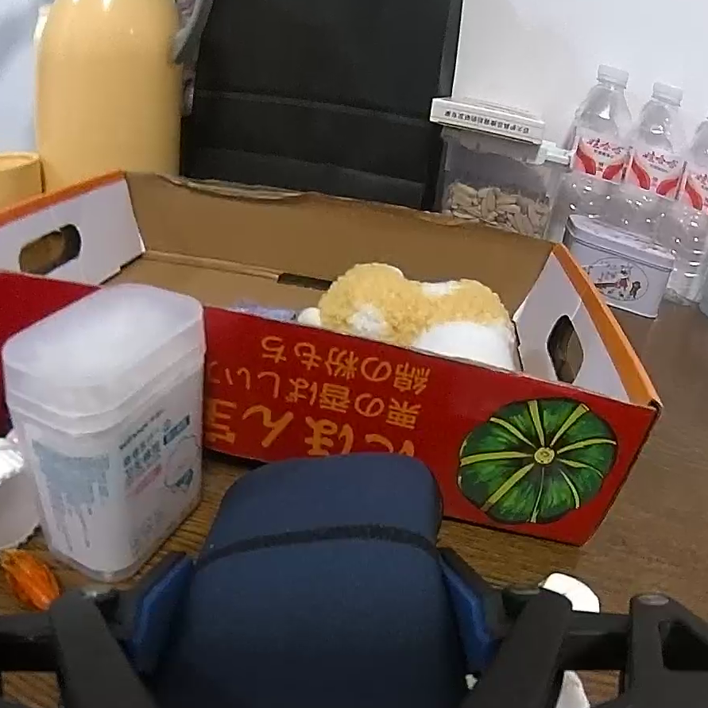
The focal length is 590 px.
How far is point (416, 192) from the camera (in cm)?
52.4
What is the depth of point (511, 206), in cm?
48.8
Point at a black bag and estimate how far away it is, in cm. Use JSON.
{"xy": [329, 48], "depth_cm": 48.5}
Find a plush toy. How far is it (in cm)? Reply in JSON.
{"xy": [461, 317], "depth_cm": 27.8}
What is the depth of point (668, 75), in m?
0.47
